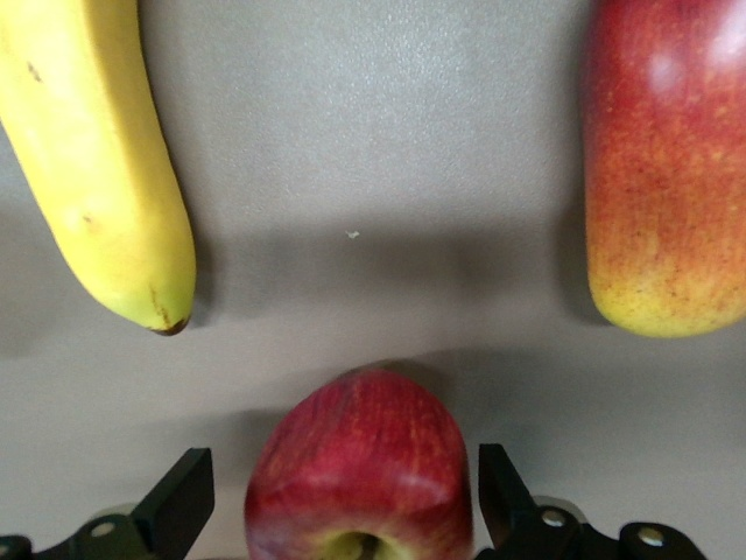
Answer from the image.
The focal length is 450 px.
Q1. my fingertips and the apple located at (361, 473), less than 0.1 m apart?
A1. Yes.

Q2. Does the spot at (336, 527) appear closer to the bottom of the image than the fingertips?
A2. Yes.

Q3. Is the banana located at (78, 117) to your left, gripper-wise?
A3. Yes.

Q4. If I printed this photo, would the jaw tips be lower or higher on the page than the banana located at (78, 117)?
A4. Lower.

